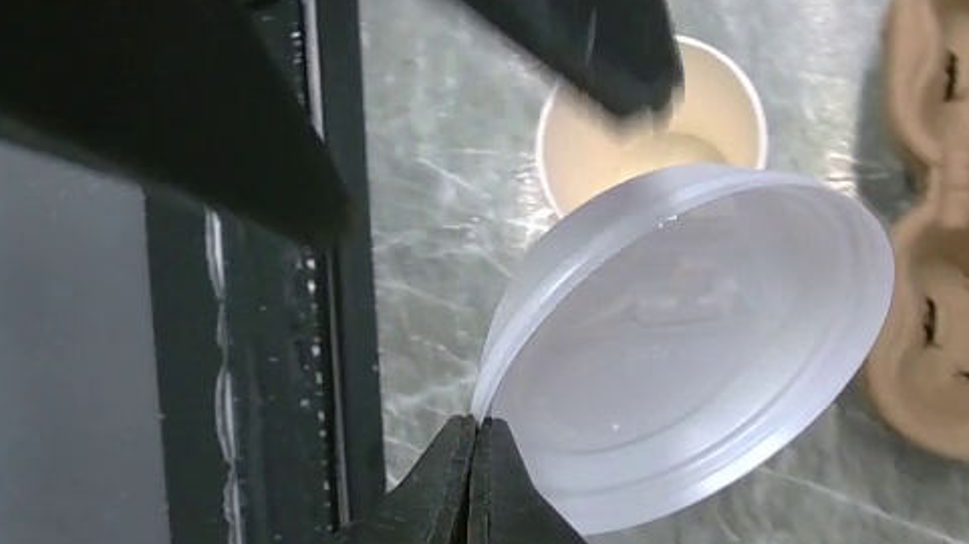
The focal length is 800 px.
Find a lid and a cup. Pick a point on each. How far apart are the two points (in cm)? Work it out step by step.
Lid: at (704, 305), depth: about 16.7 cm
Cup: at (593, 152), depth: about 34.6 cm
Gap in the image plane: about 7.5 cm
Depth gap = 34.6 - 16.7 = 17.9 cm
Straight-line distance = sqrt(gap in the image plane^2 + depth gap^2) = sqrt(7.5^2 + 17.9^2) = 19.4 cm
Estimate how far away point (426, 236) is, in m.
0.451
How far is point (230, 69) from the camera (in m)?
0.149
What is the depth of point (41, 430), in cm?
53.2
